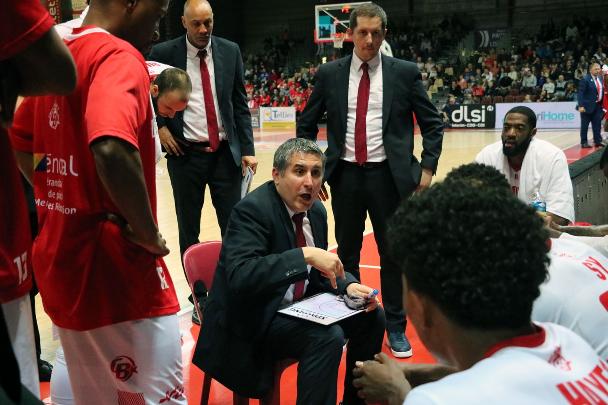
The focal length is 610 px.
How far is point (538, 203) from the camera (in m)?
3.887
